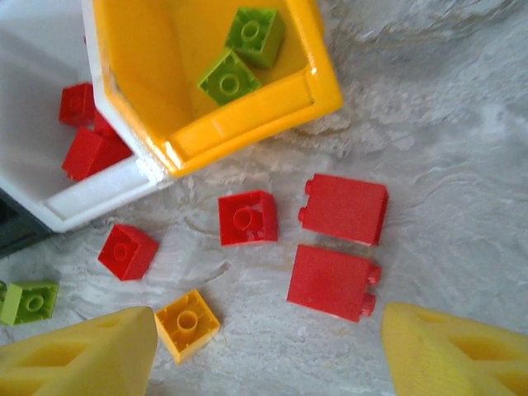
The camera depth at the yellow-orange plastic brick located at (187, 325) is 212 millimetres.
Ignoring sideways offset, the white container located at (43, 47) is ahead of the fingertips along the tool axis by 249 millimetres.
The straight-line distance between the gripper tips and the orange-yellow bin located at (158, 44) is 223 millimetres.
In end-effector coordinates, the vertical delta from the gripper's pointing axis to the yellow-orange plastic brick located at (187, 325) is 95 millimetres down.
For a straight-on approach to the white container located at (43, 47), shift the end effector 200 millimetres left and 72 millimetres up.
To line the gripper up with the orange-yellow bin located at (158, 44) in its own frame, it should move 79 millimetres left and 74 millimetres up.
